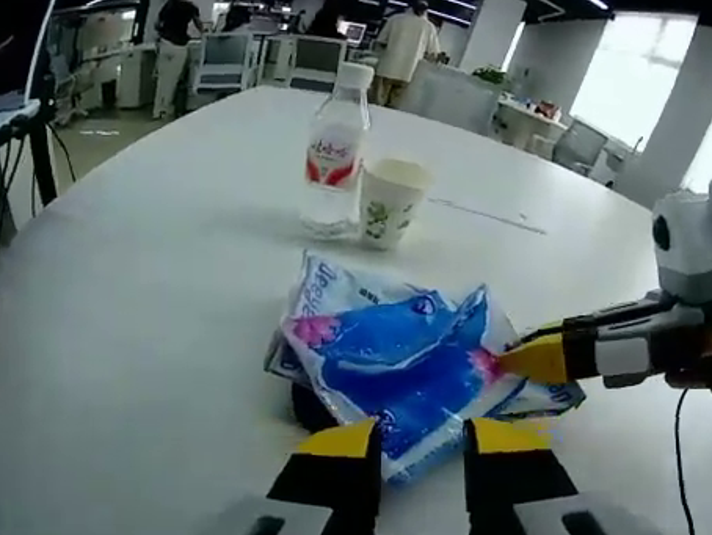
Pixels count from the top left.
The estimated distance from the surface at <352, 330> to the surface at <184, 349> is thirteen centimetres.
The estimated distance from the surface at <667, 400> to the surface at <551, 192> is fifty-seven centimetres.
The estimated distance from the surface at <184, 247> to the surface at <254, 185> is fifteen centimetres.
